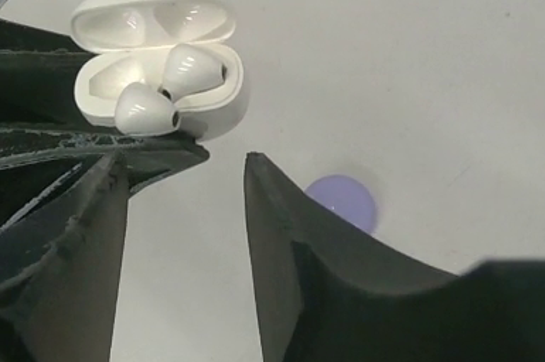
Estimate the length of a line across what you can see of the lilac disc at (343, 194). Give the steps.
Actual span: about 4.3 cm
Opposite edges: (318, 179), (377, 216)
Apparent span = sqrt((377 - 318)^2 + (216 - 179)^2) = 70 px
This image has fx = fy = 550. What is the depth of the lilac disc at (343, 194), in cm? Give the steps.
Depth = focal length * actual span / apparent span = 550 * 4.3 / 70 = 33.8 cm
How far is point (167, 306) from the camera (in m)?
0.38
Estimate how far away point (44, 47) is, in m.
0.17
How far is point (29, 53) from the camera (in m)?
0.17
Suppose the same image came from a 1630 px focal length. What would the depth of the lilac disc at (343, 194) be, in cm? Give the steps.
Depth = focal length * actual span / apparent span = 1630 * 4.3 / 70 = 100.1 cm
